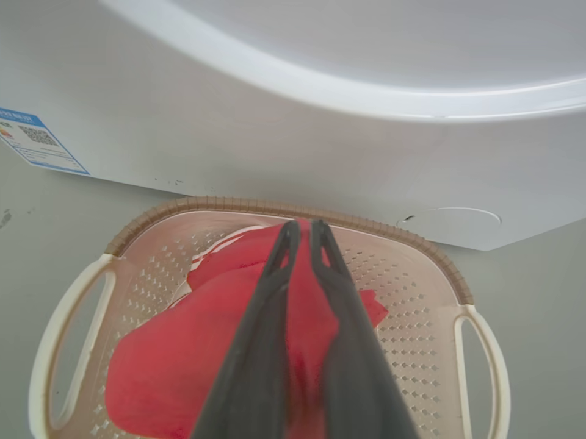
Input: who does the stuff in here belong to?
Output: can't tell from the photo
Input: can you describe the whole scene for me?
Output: a pale basket with two handles and a brown rim sits on a grey floor, with bright red fabric inside it. dark gripper fingers reach in over the fabric. behind the basket is a silvery-white appliance that looks like a washing machine, with a blue and white label near its left side.
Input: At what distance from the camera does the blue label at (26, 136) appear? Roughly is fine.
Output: 306 mm.
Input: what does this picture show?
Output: a gripper reaching over red cloth in a light-coloured basket in front of what looks like a washing machine.
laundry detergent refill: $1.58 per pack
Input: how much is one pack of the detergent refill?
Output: $1.58
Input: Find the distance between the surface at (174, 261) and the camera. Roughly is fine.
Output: 306 mm.
